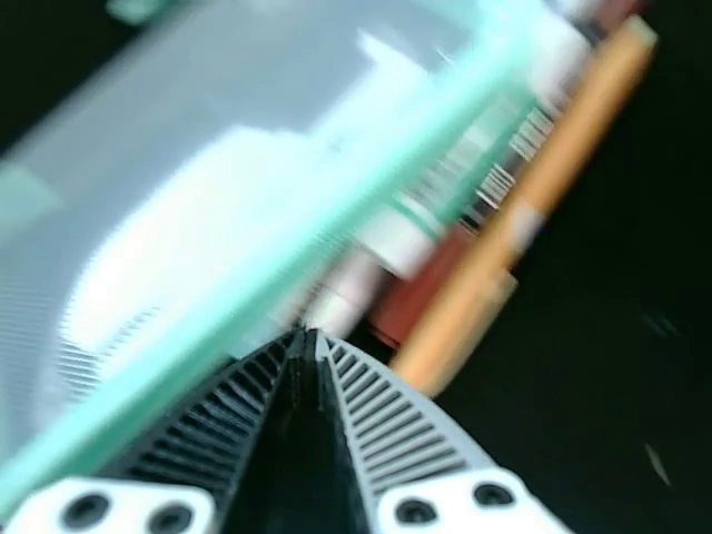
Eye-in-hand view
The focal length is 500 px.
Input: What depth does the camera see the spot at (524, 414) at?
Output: Its depth is about 13.5 cm.
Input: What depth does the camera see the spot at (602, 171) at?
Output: Its depth is about 14.4 cm.
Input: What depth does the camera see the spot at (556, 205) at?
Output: Its depth is about 14.6 cm.
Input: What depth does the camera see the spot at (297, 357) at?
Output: Its depth is about 11.8 cm.
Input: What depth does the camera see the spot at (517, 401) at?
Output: Its depth is about 13.6 cm.
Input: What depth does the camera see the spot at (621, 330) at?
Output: Its depth is about 13.3 cm.
